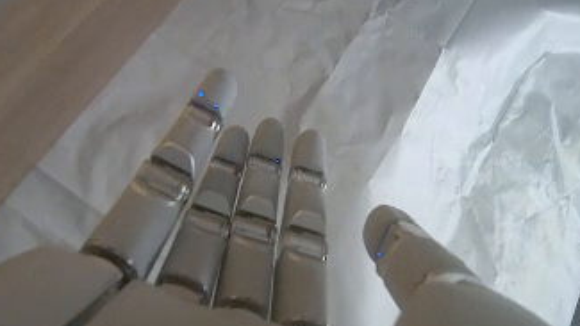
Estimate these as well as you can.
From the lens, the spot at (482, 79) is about 669 mm away.
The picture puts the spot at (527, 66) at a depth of 720 mm.
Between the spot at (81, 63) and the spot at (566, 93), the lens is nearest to the spot at (81, 63).
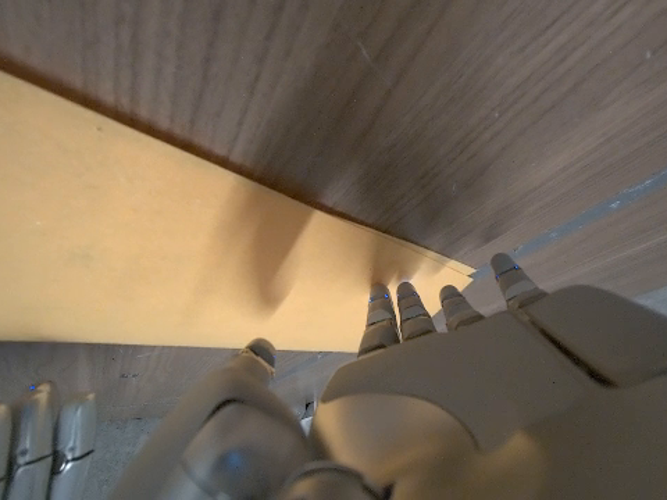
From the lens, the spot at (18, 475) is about 141 mm away.
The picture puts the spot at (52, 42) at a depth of 95 mm.
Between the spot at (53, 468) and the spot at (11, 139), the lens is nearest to the spot at (11, 139).
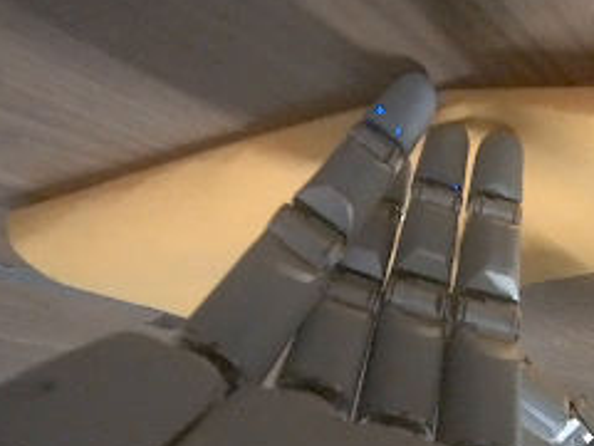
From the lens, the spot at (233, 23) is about 113 mm away.
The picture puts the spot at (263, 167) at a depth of 133 mm.
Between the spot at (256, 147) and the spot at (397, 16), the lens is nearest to the spot at (397, 16).
